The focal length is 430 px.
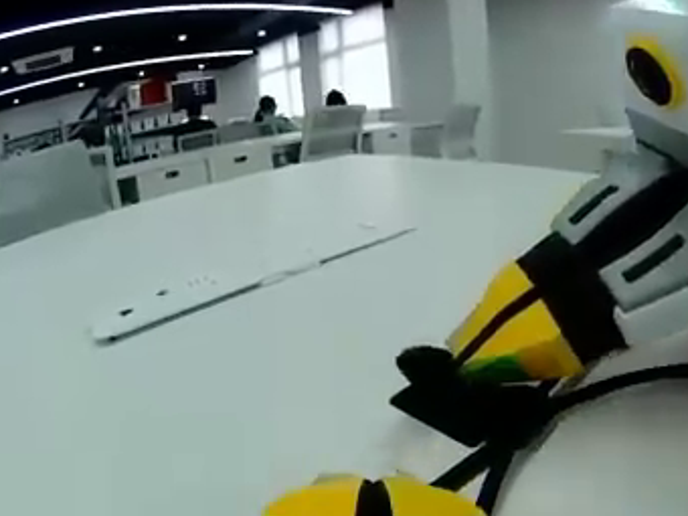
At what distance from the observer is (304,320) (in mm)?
250

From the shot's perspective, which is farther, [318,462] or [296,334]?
[296,334]

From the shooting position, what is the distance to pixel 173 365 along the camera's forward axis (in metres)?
0.21

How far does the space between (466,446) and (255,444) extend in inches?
3.15

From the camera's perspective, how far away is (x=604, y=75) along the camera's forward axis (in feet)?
12.32

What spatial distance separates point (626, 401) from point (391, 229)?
0.29 meters

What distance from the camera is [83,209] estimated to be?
82.3cm

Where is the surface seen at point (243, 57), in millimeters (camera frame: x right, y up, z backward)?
(-1580, 3118, -6023)

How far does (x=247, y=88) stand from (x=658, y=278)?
649.9 centimetres

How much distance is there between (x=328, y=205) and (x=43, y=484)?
1.498ft

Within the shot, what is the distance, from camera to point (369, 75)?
5533mm

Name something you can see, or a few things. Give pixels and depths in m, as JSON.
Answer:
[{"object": "long flat white strip", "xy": [233, 280], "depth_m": 0.315}, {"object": "black Velcro strap", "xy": [466, 399], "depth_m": 0.163}]

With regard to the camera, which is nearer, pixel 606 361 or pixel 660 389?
pixel 660 389

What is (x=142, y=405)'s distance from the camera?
0.18 m

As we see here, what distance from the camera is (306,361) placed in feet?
0.68

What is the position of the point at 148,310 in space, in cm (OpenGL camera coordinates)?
(-13.7, -3.6, -27.5)

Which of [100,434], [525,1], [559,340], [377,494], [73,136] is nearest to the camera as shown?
[377,494]

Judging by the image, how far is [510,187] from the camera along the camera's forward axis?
57.0 centimetres
